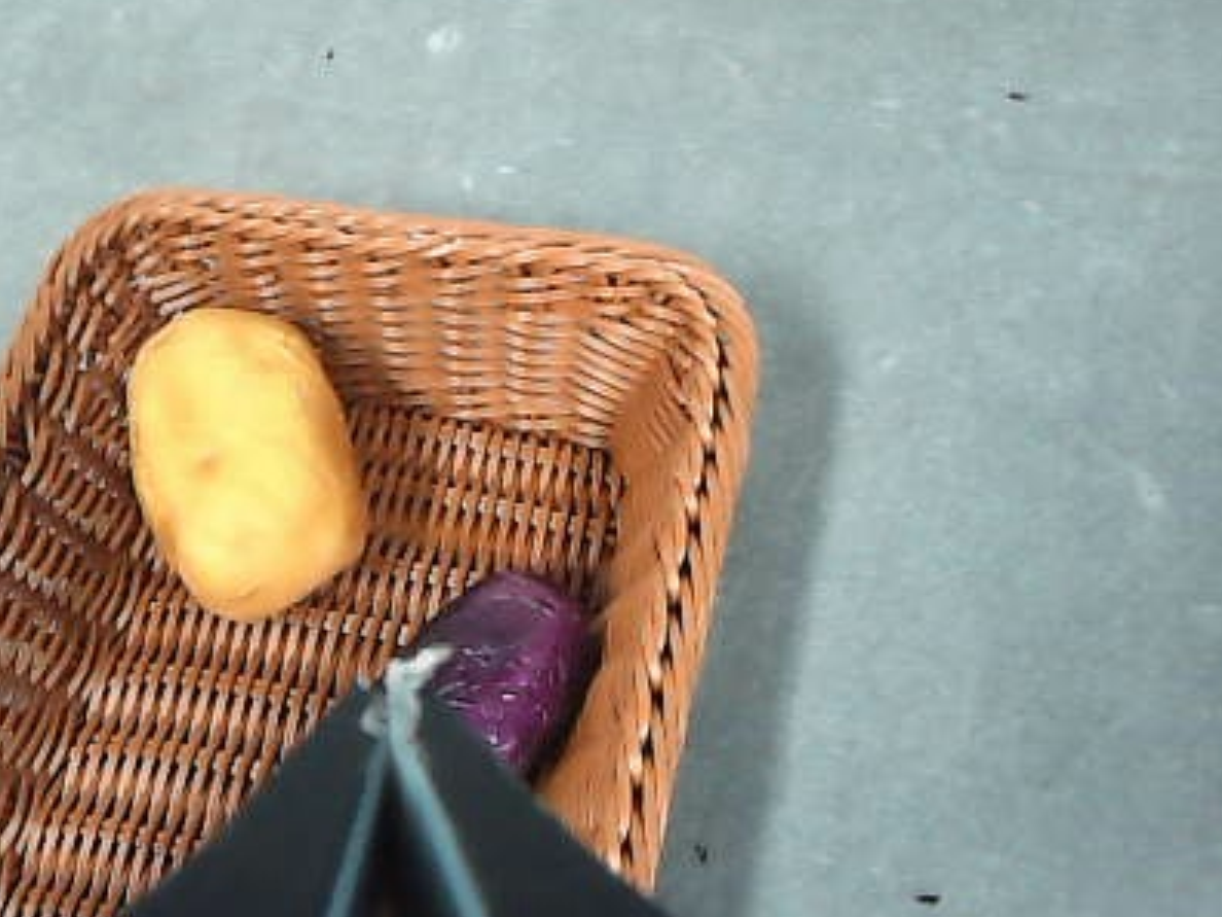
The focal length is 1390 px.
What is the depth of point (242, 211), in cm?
38.2
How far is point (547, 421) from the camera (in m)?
0.389
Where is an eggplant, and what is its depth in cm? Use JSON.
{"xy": [510, 662], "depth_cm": 32.4}
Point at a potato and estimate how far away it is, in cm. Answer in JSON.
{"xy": [248, 458], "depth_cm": 33.9}
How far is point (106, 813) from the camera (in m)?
0.363
